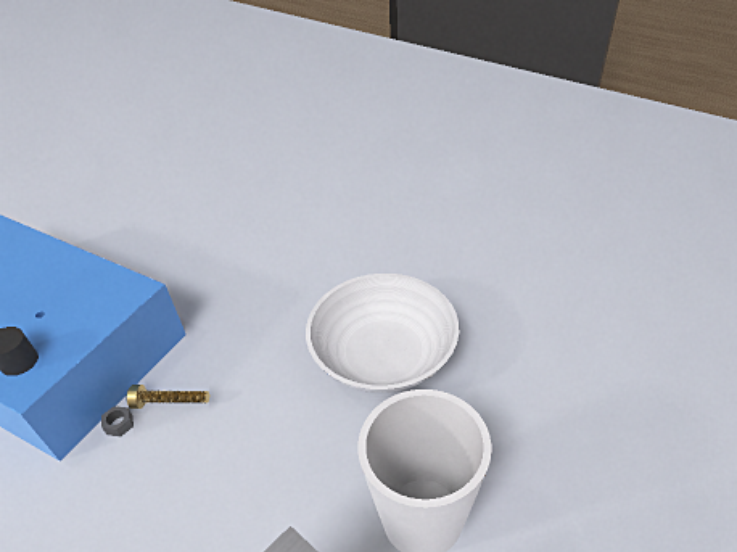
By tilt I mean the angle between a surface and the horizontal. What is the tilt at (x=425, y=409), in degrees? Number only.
84

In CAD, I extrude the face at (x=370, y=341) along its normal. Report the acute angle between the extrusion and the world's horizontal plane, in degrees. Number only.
90

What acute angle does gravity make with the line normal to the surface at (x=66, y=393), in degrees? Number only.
90

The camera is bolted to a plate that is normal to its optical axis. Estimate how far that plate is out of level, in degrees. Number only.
46

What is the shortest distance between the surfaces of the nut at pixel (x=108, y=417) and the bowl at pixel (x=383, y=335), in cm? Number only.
12

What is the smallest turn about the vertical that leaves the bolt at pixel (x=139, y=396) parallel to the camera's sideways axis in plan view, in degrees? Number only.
3

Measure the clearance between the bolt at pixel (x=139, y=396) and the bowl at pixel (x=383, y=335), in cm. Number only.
7

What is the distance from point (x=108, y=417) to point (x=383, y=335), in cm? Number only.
18

